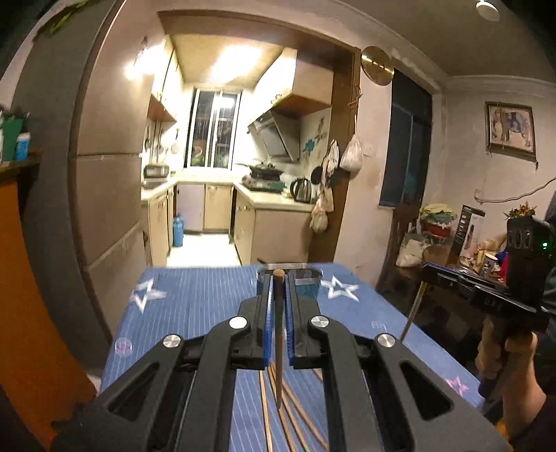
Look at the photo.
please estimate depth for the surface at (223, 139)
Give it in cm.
318
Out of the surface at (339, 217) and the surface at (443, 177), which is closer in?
surface at (339, 217)
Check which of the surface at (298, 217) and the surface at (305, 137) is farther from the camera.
surface at (305, 137)
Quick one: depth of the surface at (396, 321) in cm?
51
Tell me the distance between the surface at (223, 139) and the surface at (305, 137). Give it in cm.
172
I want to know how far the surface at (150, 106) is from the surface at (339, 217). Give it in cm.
221
